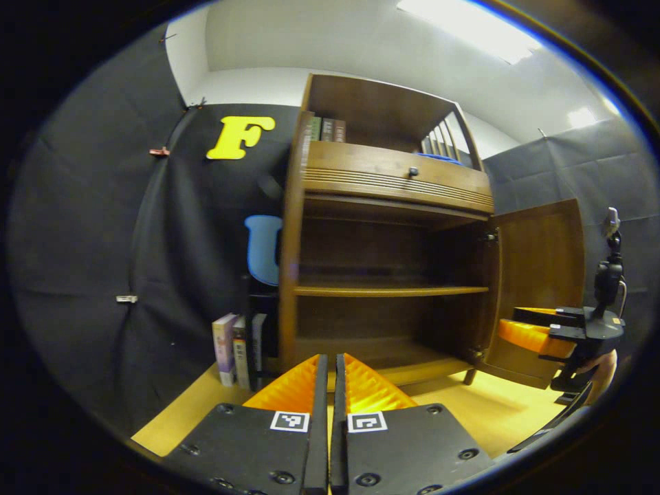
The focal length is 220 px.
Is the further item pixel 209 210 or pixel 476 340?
pixel 209 210

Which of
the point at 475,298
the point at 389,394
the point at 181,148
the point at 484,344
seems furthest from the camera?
the point at 181,148

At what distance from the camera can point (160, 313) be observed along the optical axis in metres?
0.687

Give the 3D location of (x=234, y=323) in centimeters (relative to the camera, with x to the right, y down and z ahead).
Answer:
(-28.0, 25.2, 56.8)

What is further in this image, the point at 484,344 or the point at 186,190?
the point at 186,190

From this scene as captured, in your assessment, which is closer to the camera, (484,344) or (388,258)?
(484,344)

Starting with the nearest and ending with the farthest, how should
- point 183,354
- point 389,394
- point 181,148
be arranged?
point 389,394 < point 183,354 < point 181,148

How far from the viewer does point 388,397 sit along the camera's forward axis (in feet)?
0.219

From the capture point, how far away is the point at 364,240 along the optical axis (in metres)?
0.833

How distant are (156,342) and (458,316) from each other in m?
1.217

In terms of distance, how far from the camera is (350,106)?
0.722 meters

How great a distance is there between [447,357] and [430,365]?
0.311 feet

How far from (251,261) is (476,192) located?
0.833 meters

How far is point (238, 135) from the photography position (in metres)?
0.866

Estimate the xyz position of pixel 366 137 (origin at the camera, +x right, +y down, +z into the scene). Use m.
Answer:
(0.168, -0.588, 0.903)

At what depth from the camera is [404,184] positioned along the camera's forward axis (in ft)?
1.585

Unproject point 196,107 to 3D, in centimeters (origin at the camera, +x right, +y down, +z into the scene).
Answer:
(-74.7, -89.3, 81.3)

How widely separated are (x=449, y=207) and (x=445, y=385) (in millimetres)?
634

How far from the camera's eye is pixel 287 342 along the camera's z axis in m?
0.402

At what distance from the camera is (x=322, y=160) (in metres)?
0.471

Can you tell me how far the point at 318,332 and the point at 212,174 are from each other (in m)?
0.879

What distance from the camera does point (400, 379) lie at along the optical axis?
0.486 metres

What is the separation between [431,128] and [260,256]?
99.5 centimetres
